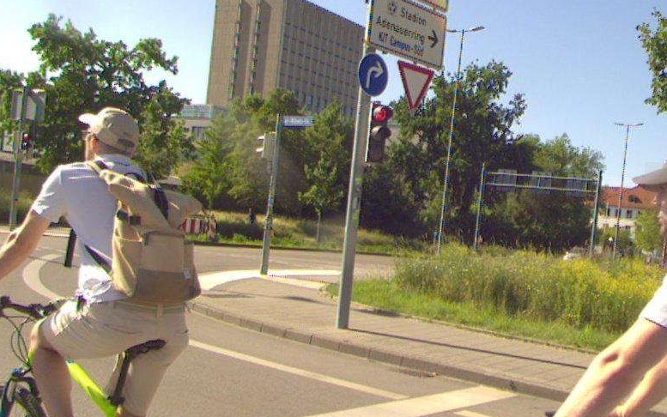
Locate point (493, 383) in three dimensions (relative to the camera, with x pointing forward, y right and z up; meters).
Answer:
(9.56, 1.86, -1.95)

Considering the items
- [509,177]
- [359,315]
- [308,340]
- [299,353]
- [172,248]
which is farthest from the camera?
[509,177]

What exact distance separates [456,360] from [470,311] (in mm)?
3975

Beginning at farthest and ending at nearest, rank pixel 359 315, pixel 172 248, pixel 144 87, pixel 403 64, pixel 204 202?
pixel 144 87
pixel 359 315
pixel 403 64
pixel 204 202
pixel 172 248

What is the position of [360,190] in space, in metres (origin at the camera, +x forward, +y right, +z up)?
(79.96, 2.82, 1.65)

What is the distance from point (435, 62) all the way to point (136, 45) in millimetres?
47121

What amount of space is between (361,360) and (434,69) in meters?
4.64

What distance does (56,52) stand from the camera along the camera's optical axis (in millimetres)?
58398

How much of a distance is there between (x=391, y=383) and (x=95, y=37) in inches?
1928

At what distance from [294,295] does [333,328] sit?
392 centimetres

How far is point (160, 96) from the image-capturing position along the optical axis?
56.2 metres

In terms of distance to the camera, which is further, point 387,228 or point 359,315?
point 387,228

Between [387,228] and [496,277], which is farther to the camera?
[387,228]

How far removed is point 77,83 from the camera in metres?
53.3

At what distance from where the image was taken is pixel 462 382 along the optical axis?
974cm

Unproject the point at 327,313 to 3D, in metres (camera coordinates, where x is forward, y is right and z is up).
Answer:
(13.93, -0.06, -1.66)

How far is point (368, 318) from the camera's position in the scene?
13687 millimetres

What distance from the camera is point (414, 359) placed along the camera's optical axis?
10.3 m

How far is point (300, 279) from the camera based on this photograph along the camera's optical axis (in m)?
19.3

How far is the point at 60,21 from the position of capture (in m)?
54.1

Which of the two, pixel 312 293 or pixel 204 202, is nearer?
pixel 204 202

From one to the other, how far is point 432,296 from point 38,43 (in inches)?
1742

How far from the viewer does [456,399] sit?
8587mm
